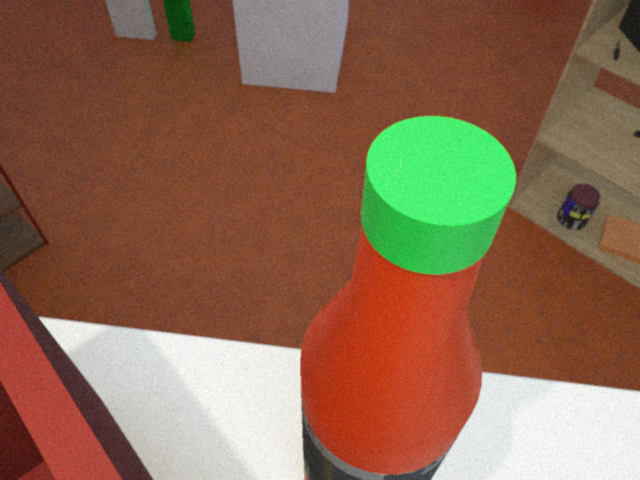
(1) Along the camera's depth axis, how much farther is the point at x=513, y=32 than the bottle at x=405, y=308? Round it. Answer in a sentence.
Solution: The gap is 190 cm.
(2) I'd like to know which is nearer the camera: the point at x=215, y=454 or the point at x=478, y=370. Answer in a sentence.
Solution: Pretty sure it's the point at x=478, y=370.
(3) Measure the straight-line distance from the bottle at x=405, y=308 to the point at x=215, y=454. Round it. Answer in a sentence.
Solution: The distance is about 21 cm.
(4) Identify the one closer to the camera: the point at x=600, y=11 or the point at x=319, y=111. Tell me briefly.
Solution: The point at x=600, y=11, by the look of it.
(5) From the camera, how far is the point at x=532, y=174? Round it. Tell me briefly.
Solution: Maybe 156 cm.
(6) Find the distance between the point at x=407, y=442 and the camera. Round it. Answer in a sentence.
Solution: Its depth is about 17 cm.
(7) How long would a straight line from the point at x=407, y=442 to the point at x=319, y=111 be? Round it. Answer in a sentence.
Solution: It's about 167 cm.
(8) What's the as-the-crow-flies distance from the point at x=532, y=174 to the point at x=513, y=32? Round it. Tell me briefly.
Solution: About 72 cm apart.
